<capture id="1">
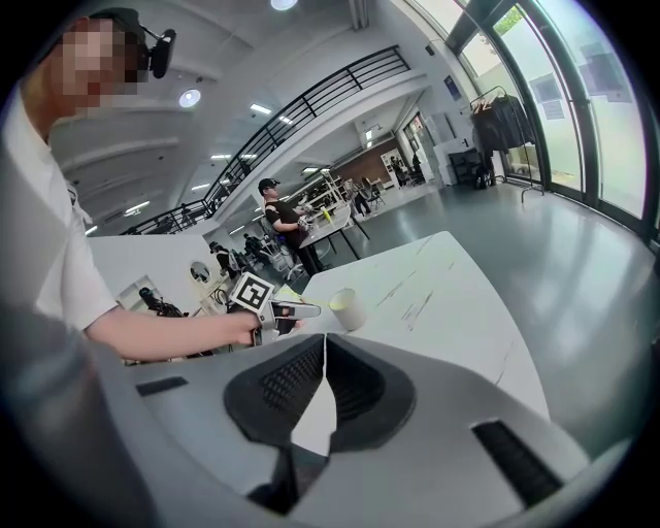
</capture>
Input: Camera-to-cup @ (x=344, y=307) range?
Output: About 39 centimeters
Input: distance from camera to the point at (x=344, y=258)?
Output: About 276 centimeters
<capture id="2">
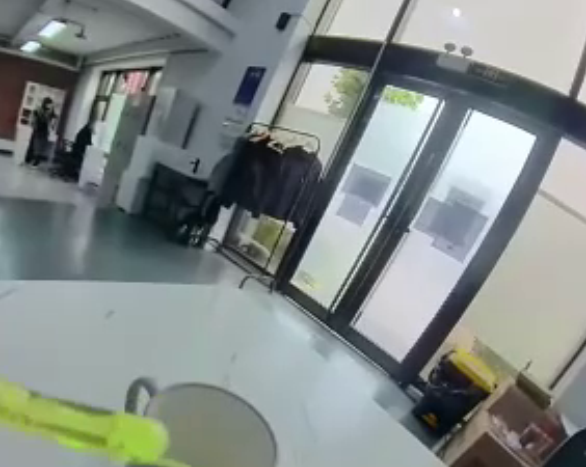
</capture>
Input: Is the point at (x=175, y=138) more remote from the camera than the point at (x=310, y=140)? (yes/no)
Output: Yes
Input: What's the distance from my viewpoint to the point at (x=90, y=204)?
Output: About 373 centimeters
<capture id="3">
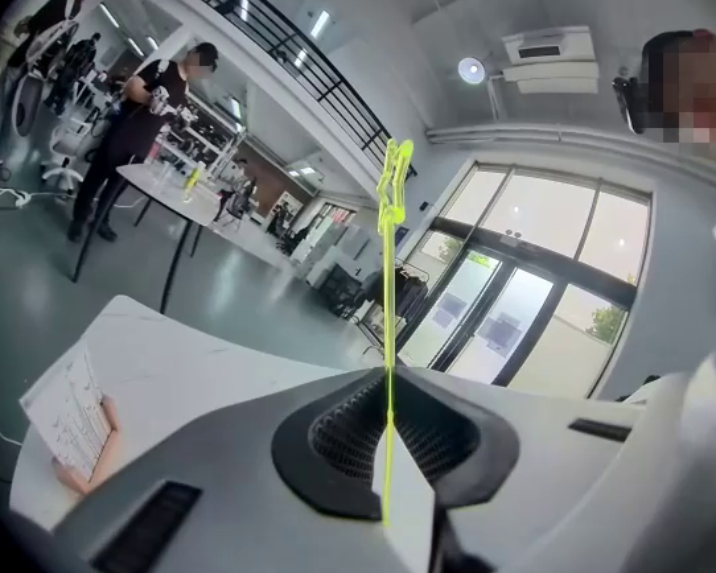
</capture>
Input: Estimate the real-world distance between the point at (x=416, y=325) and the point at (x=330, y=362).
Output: About 163 centimeters
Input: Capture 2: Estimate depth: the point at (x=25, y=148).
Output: About 483 centimeters
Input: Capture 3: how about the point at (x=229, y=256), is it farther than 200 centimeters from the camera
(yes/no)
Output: Yes
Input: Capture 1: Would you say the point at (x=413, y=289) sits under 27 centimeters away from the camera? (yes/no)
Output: No
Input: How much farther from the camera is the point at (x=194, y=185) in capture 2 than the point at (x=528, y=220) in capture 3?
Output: 119 centimeters
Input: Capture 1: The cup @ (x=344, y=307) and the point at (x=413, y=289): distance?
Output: About 22 centimeters
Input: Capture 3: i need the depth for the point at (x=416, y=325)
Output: About 319 centimeters
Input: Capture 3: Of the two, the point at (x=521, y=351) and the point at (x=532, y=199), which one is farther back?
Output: The point at (x=532, y=199)
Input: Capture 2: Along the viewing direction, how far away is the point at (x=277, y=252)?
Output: About 352 centimeters
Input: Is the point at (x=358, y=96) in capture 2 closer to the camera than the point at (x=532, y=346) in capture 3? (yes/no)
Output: No
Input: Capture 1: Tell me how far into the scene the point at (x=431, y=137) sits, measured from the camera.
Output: About 278 centimeters
